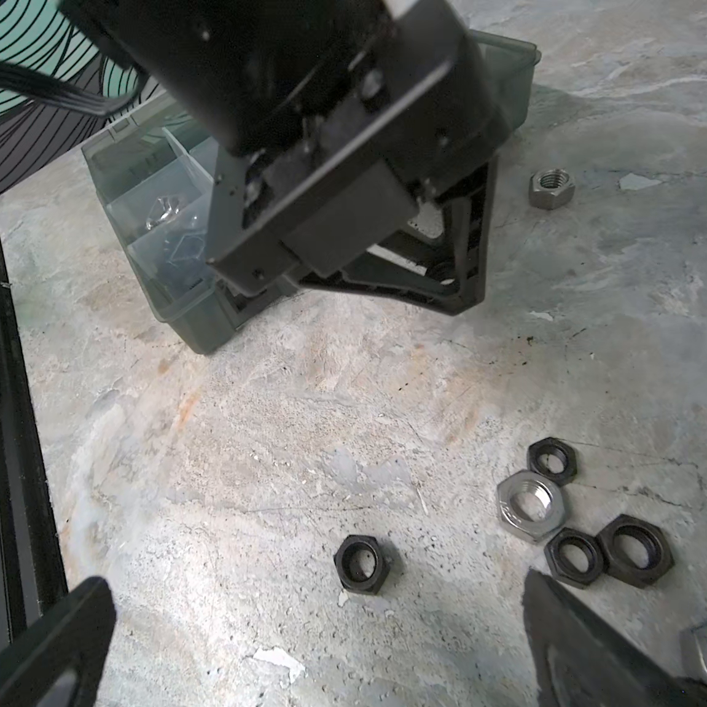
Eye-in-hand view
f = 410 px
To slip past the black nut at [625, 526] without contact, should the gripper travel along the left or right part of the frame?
Left

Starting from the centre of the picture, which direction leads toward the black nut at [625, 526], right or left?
Right

